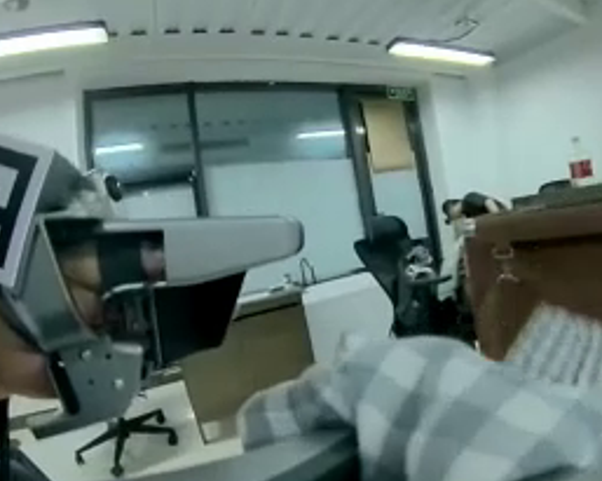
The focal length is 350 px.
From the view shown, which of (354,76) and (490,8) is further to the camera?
(354,76)

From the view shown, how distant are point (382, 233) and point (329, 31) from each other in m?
2.243

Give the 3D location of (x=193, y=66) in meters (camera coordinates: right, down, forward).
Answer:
(-1.034, -1.568, 3.131)

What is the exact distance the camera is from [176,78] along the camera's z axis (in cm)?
328.8

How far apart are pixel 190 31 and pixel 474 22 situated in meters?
2.415

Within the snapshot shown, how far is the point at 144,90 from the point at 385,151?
2.600m

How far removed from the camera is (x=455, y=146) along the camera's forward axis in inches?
146.86

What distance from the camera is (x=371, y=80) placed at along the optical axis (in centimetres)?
381.0

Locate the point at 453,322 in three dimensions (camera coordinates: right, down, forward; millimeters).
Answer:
(721, 402, 1566)

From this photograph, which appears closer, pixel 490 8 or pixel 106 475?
pixel 106 475

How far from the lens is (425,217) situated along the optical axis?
406.0 centimetres

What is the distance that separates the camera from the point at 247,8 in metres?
2.662

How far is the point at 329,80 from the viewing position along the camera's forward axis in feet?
12.228

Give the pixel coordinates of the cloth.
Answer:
[450, 414]

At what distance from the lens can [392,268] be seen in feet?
6.574

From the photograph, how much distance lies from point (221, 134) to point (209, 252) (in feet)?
11.594

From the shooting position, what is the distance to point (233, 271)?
190mm

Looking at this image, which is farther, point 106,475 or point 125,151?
point 125,151
